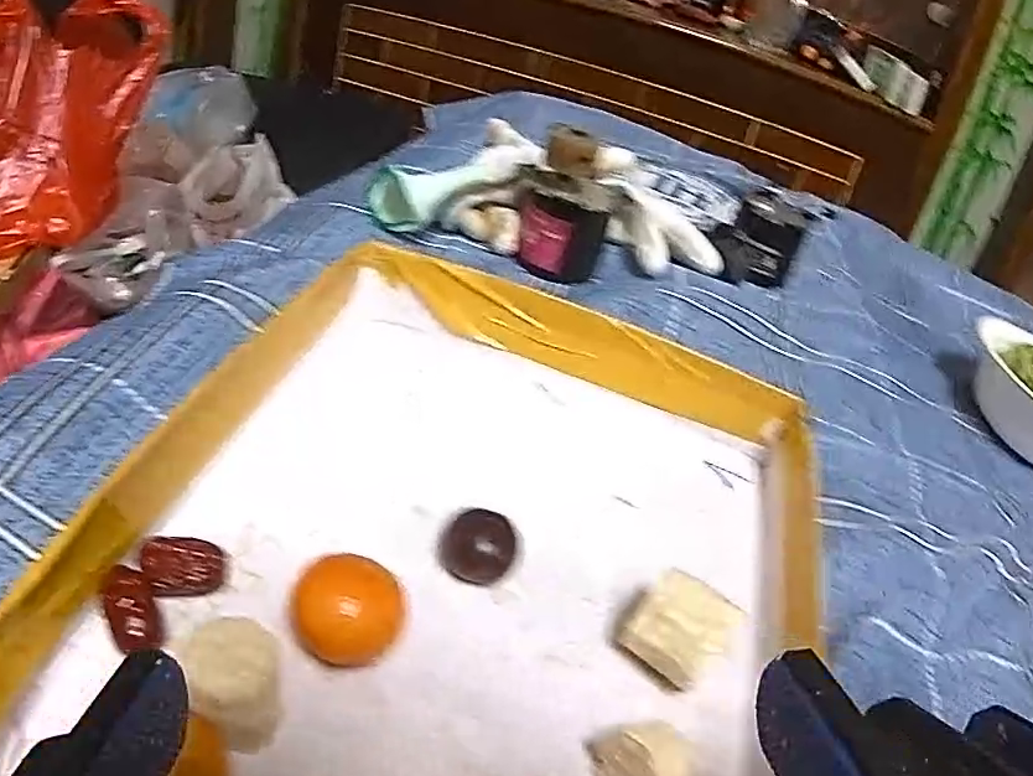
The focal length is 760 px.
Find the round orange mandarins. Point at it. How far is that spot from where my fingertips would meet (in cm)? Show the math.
Where the fingertips would meet: pixel (472, 641), depth: about 13.1 cm
Round orange mandarins: pixel (348, 608), depth: about 21.9 cm
Ahead = object depth - fingertip depth = 21.9 - 13.1 = 8.8 cm
Right of the fingertips: about -3.7 cm
Down from the fingertips: about 1.4 cm
Straight-line distance = sqrt(ahead^2 + right^2 + down^2) = sqrt(8.8^2 + (-3.7)^2 + 1.4^2) = 9.6 cm
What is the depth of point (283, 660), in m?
0.23
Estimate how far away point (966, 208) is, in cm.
122.7
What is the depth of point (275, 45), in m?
1.39
